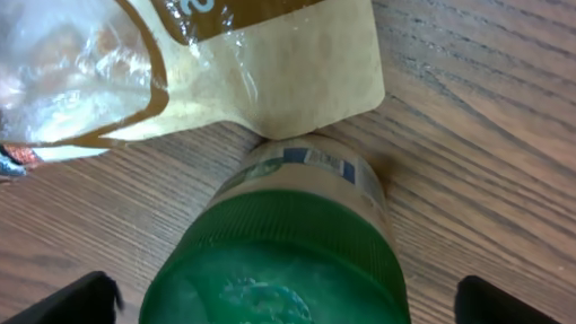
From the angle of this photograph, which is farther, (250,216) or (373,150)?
(373,150)

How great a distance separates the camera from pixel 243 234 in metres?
0.079

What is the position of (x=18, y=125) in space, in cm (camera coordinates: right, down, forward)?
(-11.0, -1.5, 15.1)

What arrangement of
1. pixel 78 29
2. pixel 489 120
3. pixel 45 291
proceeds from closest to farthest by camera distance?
1. pixel 78 29
2. pixel 489 120
3. pixel 45 291

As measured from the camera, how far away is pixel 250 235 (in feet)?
0.258

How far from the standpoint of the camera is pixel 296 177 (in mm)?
103

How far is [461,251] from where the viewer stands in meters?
0.161

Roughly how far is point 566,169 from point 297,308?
0.130 m

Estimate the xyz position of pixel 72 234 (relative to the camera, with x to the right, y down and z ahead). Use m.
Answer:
(-0.110, 0.037, 0.189)

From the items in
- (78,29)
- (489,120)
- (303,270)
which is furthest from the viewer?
(489,120)

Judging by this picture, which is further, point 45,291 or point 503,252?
point 45,291

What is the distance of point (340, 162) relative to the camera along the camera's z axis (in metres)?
0.127

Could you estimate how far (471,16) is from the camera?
13.0 centimetres

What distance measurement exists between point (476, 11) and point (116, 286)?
8.28 inches

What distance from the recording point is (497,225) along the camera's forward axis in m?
0.155

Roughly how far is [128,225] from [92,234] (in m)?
0.022

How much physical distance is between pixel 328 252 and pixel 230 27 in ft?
0.248

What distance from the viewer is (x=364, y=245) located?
0.083 metres

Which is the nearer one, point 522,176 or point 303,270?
point 303,270

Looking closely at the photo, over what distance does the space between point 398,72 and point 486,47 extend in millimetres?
33

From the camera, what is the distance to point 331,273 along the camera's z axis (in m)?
0.075

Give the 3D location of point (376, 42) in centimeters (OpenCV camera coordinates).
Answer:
(3.1, -4.2, 12.8)
